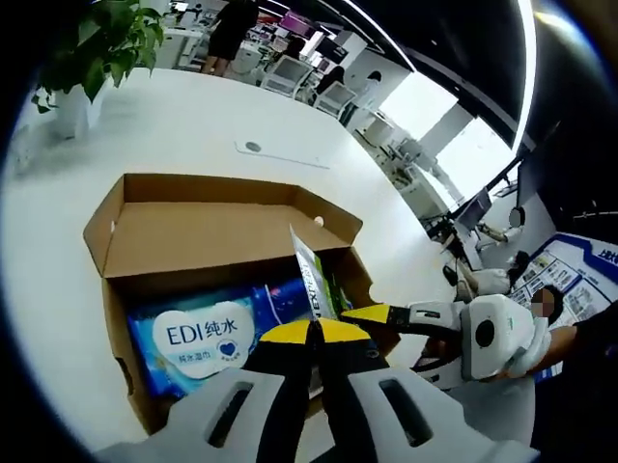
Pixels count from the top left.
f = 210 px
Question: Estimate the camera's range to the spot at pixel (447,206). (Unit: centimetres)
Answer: Roughly 185.9 centimetres from the viewpoint.

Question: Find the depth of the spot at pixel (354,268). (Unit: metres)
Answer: Roughly 0.275 metres from the viewpoint.

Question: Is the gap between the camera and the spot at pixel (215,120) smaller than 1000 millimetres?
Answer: yes

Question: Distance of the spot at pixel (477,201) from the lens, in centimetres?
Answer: Somewhere near 75.6 centimetres.

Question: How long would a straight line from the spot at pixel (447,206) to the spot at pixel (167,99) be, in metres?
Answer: Somewhere around 2.364 metres.

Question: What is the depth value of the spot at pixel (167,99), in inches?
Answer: Around 14.8 inches.

